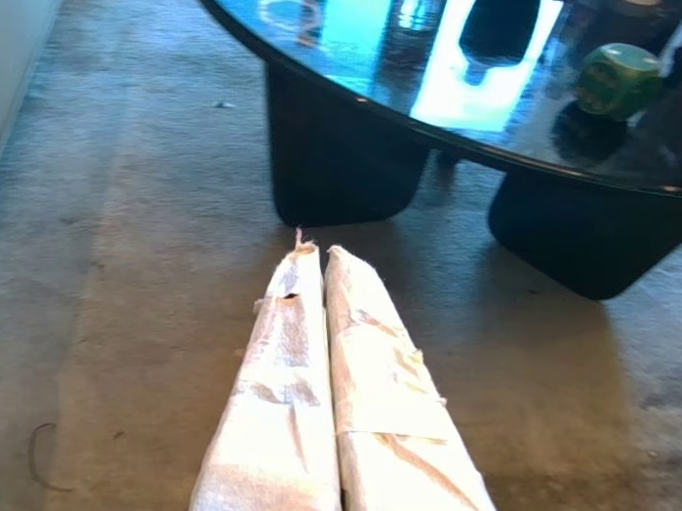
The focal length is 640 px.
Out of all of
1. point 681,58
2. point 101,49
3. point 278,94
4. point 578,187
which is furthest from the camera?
point 101,49

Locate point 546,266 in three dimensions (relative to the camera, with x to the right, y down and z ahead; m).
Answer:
(0.335, 0.021, 1.095)

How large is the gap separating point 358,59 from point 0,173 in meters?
0.74

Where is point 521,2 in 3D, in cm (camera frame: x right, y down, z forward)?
(19.8, -28.3, 75.8)

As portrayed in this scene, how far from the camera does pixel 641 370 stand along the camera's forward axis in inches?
39.00

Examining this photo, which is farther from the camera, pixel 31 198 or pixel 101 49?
pixel 101 49

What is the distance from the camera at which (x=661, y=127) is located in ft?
2.02

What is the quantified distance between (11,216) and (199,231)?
30.8 cm

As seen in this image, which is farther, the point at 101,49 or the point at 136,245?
the point at 101,49

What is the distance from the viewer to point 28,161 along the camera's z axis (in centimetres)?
106.9

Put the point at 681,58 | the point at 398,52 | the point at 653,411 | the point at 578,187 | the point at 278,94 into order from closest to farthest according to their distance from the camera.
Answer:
the point at 578,187 < the point at 398,52 < the point at 681,58 < the point at 278,94 < the point at 653,411

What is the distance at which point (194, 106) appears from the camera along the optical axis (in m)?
1.26

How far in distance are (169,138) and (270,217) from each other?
0.28 meters

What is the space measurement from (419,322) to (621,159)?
46.5cm

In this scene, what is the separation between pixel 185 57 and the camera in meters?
1.38

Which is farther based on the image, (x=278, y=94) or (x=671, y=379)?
(x=671, y=379)

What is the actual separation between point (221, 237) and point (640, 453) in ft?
2.25

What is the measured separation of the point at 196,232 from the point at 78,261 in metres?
0.20

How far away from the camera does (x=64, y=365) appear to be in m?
0.81

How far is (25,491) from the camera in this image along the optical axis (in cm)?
68.6

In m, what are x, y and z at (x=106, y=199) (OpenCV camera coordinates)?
(-0.400, -0.096, 1.039)

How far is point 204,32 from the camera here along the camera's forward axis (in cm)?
146.3

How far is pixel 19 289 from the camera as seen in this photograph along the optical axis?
880mm
